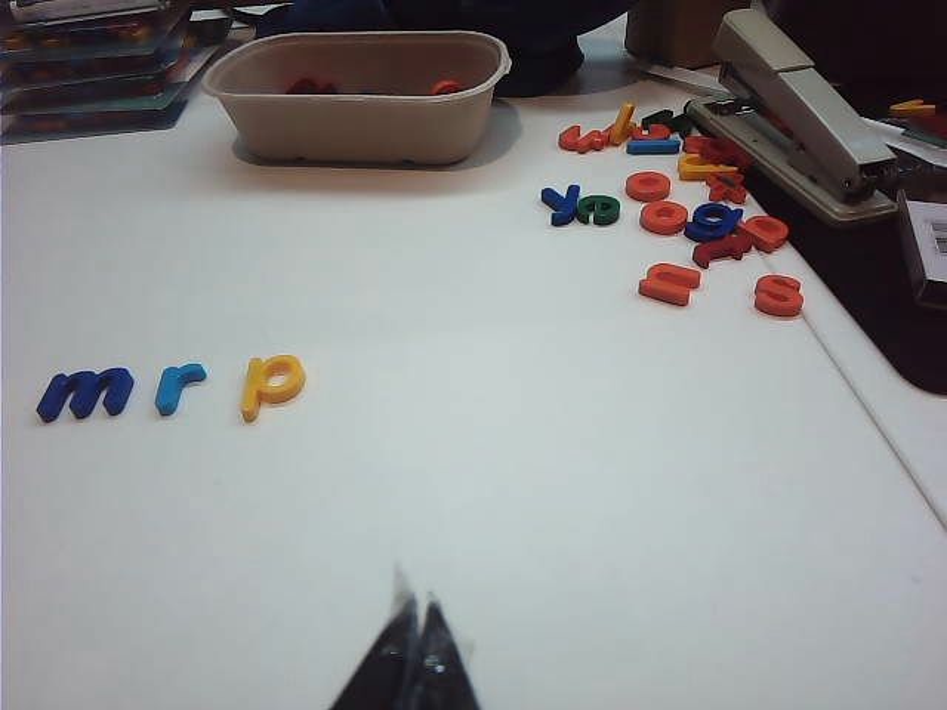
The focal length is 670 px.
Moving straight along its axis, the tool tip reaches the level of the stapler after 305 mm.
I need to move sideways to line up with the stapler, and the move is 172 mm to the right.
